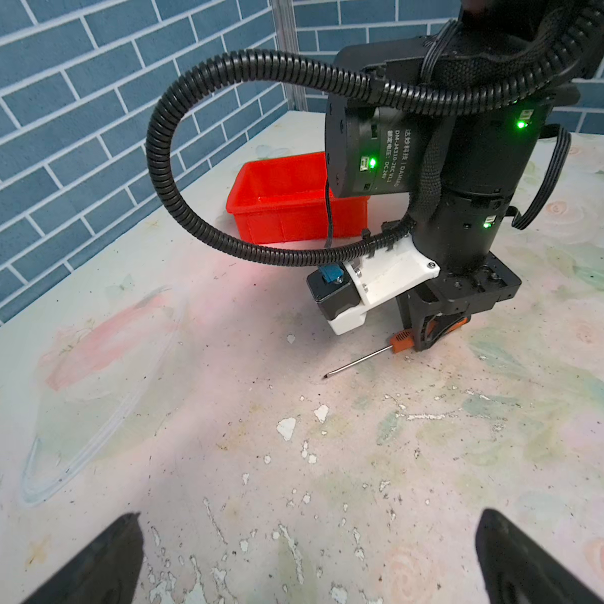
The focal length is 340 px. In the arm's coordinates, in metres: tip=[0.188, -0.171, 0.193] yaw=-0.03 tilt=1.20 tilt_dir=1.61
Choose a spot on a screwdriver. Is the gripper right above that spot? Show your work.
Screwdriver: pixel (400, 343)
Where the gripper would land: (350, 589)
Gap right in the image: about 0.067 m
Gap up in the image: about 0.179 m
Image right, in the arm's axes = (cos(yaw), sin(yaw)) = (cos(-0.03), sin(-0.03)) = (1.000, -0.030)
Image up, in the arm's axes = (-sin(yaw), cos(yaw)) = (0.030, 1.000)
Move = gap right * image right + gap up * image up = 0.067 * (1.000, -0.030) + 0.179 * (0.030, 1.000) = (0.072, 0.177) m
Goal = tip + move = (0.188, -0.171) + (0.072, 0.177) = (0.260, 0.006) m
Distance to move = sqrt(0.072^2 + 0.177^2) = 0.191 m
Lined up (within 0.02 m)? 0.191 >= 0.02, so no
